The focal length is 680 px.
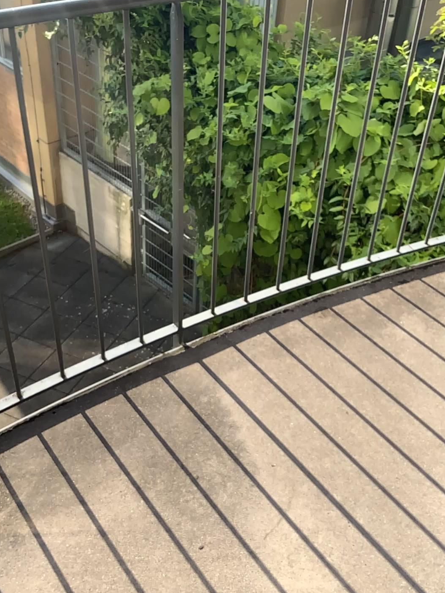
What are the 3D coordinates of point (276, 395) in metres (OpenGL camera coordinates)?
(0.15, -0.28, -1.94)

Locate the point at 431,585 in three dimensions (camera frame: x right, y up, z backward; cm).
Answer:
(47, -64, -152)

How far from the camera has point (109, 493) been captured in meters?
1.65

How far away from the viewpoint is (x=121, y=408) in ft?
6.12

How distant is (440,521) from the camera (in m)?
1.65

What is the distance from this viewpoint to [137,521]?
62.8 inches

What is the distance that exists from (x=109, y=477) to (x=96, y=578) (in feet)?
0.87

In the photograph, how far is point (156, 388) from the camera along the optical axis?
194 centimetres

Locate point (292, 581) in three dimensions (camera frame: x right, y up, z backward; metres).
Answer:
(0.15, -0.63, -1.50)

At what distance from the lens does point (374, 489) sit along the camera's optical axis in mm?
1711

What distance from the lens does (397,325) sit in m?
2.20

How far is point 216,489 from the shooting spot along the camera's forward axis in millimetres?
1681

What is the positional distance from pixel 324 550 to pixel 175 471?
408mm

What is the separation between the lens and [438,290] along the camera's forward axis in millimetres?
2347

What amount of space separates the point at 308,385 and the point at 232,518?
0.50 metres
